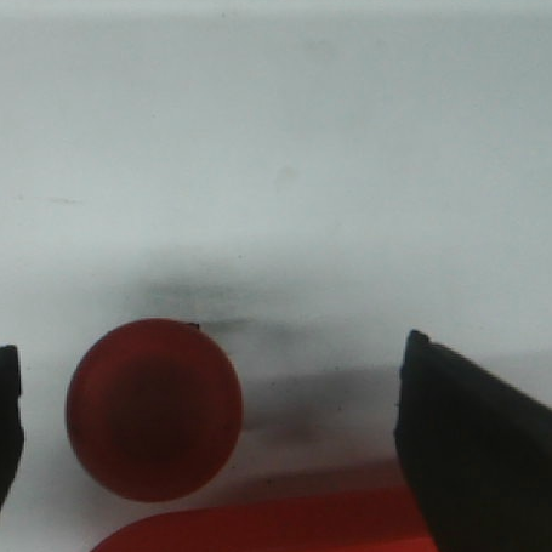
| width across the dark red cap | 4 cm. |
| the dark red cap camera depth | 13 cm. |
